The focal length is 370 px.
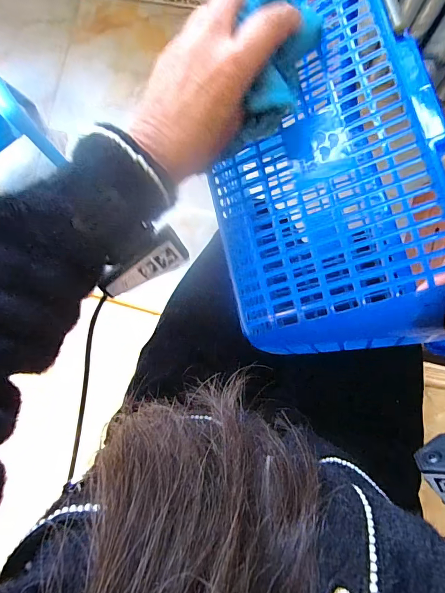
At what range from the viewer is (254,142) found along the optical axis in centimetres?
30.3

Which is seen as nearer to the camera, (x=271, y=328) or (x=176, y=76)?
(x=176, y=76)

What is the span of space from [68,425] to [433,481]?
0.279 m

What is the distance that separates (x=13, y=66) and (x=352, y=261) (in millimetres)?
1448

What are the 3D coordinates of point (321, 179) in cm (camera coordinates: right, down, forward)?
(7.3, -8.6, 27.8)

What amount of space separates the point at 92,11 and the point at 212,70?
1.271 meters

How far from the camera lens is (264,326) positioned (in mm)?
285

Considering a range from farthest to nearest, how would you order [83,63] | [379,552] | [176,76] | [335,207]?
[83,63] > [335,207] > [176,76] > [379,552]

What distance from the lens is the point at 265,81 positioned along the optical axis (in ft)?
0.872

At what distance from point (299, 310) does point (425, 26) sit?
3.024ft

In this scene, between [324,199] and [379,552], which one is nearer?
[379,552]

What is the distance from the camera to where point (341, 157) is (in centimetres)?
27.4

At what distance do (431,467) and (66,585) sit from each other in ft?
0.738

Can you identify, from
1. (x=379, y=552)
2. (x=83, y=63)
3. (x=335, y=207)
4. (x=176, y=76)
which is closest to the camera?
(x=379, y=552)

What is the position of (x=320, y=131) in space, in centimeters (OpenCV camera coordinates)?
(7.3, -12.3, 28.4)

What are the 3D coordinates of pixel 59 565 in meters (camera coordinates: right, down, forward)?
(-0.074, 0.121, 0.161)

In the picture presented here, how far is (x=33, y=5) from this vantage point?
4.067 ft

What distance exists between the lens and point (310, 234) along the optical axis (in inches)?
10.77

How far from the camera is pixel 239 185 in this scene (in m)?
0.303

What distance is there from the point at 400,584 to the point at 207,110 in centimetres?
28.8

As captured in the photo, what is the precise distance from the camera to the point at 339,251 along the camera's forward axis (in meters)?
0.264

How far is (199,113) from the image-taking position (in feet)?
0.810

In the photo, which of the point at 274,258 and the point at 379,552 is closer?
the point at 379,552
